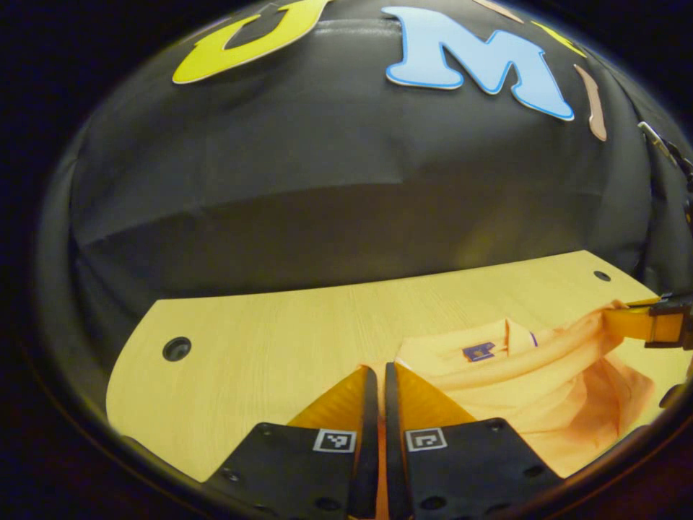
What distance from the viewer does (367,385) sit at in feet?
0.36

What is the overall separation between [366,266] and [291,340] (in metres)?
0.18

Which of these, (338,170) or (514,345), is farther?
(338,170)

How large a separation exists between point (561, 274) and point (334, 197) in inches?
19.04

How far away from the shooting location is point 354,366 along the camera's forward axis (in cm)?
23.1

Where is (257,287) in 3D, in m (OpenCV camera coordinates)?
(-0.157, 0.053, 0.380)

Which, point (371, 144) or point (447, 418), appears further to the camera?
point (371, 144)

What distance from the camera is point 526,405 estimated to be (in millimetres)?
124

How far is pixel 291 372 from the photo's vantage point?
0.23 meters

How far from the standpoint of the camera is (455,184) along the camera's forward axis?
0.32 m

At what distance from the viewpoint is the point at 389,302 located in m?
0.33

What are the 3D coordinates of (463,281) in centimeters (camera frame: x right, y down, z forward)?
(19.8, 4.1, 35.7)

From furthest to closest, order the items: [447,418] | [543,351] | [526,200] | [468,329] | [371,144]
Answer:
[526,200] → [371,144] → [468,329] → [543,351] → [447,418]

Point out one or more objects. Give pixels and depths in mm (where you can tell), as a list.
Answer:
- wooden table [265,331]: 288 mm
- pale orange polo shirt [546,404]

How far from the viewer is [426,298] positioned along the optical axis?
0.33m

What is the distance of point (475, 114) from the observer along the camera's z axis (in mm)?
259

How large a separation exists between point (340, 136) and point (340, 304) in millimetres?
275

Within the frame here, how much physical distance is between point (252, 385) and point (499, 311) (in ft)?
1.14
